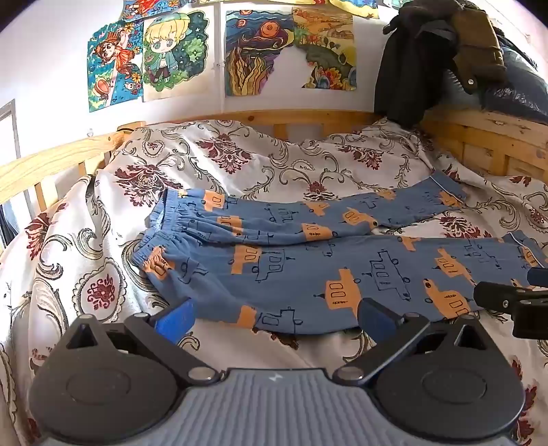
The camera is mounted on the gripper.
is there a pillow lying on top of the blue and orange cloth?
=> no, there's no pillow on top of it.
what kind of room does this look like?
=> a bedroom
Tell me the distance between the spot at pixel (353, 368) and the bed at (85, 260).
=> 297 millimeters.
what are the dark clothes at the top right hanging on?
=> the wooden bed frame
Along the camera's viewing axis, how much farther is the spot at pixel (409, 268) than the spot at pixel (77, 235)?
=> 60 millimeters.
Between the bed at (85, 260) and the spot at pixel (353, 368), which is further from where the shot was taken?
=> The bed at (85, 260).
